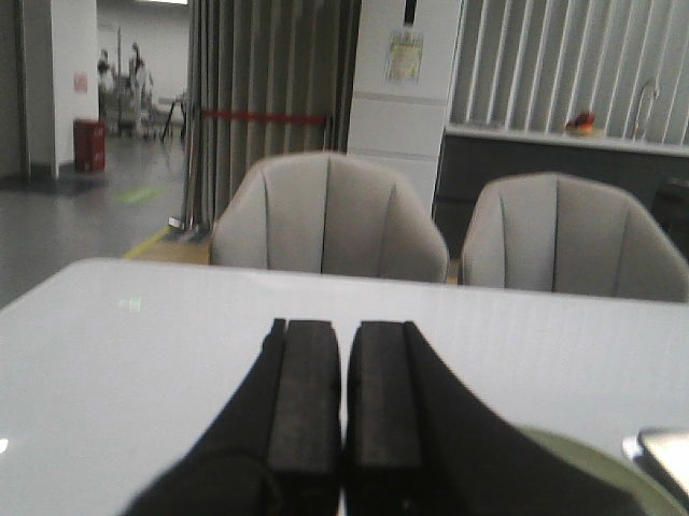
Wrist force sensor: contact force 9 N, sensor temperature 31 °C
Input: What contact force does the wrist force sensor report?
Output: 9 N
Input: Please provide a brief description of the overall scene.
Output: The photograph shows an indoor space viewed across a white table, with two pale upholstered chairs on its far side and dark gripper fingers in the foreground. Behind the chairs are a grey curtain, a white pillar, and a counter with a faucet in front of vertical blinds. To the left, an open area with a grey floor leads towards a brighter room containing equipment.
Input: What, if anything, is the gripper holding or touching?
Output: Nothing visible.
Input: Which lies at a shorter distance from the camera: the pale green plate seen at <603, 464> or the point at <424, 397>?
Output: the point at <424, 397>
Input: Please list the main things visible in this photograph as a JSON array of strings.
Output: ["white table", "two upholstered chairs", "black gripper fingers", "round olive-green object", "grey curtain", "vertical blinds", "counter", "faucet", "red box on the floor"]
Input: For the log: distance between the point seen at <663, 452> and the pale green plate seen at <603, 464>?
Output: 4.9 centimeters
